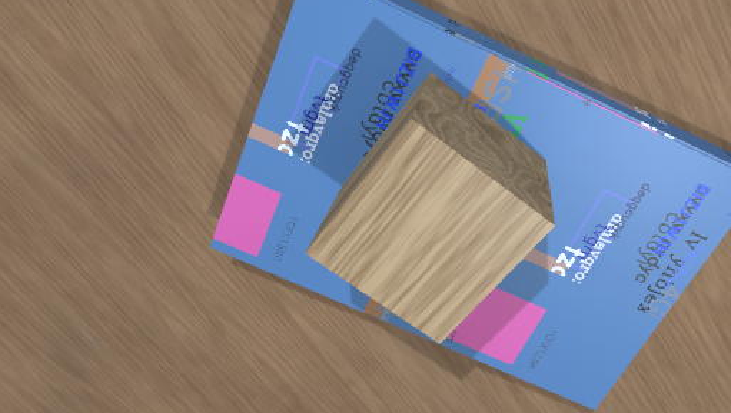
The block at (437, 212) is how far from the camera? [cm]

It's 19.0 centimeters away.

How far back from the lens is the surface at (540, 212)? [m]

0.185 meters.

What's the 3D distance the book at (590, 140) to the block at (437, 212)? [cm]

About 7.0 centimeters.

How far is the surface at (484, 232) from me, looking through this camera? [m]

Depth: 0.189 meters.

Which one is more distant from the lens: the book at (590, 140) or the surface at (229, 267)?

The surface at (229, 267) is deeper.

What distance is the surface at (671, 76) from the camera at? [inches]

It's roughly 8.8 inches from the lens.

